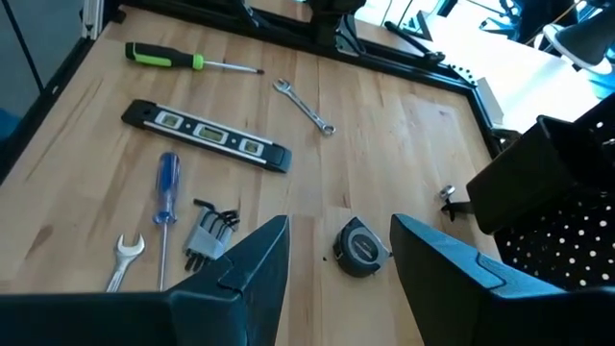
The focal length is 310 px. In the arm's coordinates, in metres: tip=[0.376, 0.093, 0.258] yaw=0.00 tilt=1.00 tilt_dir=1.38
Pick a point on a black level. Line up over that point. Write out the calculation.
Black level: at (148, 115)
Spot straight below the gripper: (250, 337)
Gap right in the picture ≈ -0.168 m
Gap up in the picture ≈ 0.255 m
Picture right, in the arm's axes = (cos(yaw), sin(yaw)) = (cos(0.00), sin(0.00)) = (1.000, 0.000)
Picture up, in the arm's axes = (-sin(yaw), cos(yaw)) = (0.000, 1.000)
Move = gap right × picture right + gap up × picture up = -0.168 × (1.000, 0.000) + 0.255 × (0.000, 1.000) = (-0.168, 0.255) m
Target = tip + move = (0.376, 0.093) + (-0.168, 0.255) = (0.208, 0.348) m
Distance to move = √((-0.168)² + 0.255²) = 0.305 m
Already lined up (within 0.02 m)? 0.305 ≥ 0.02, so no
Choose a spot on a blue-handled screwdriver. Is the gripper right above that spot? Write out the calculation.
Blue-handled screwdriver: at (167, 179)
Spot straight below the gripper: (250, 337)
Gap right in the picture ≈ -0.119 m
Gap up in the picture ≈ 0.159 m
Picture right, in the arm's axes = (cos(yaw), sin(yaw)) = (cos(0.00), sin(0.00)) = (1.000, 0.000)
Picture up, in the arm's axes = (-sin(yaw), cos(yaw)) = (0.000, 1.000)
Move = gap right × picture right + gap up × picture up = -0.119 × (1.000, 0.000) + 0.159 × (0.000, 1.000) = (-0.119, 0.159) m
Target = tip + move = (0.376, 0.093) + (-0.119, 0.159) = (0.257, 0.252) m
Distance to move = √((-0.119)² + 0.159²) = 0.199 m
Lined up (within 0.02 m)? 0.199 ≥ 0.02, so no
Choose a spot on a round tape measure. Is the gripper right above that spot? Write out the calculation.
Round tape measure: at (361, 253)
Spot straight below the gripper: (250, 337)
Gap right in the picture ≈ 0.119 m
Gap up in the picture ≈ 0.092 m
Picture right, in the arm's axes = (cos(yaw), sin(yaw)) = (cos(0.00), sin(0.00)) = (1.000, 0.000)
Picture up, in the arm's axes = (-sin(yaw), cos(yaw)) = (0.000, 1.000)
Move = gap right × picture right + gap up × picture up = 0.119 × (1.000, 0.000) + 0.092 × (0.000, 1.000) = (0.119, 0.092) m
Target = tip + move = (0.376, 0.093) + (0.119, 0.092) = (0.495, 0.185) m
Distance to move = √(0.119² + 0.092²) = 0.150 m
Lined up (within 0.02 m)? 0.150 ≥ 0.02, so no
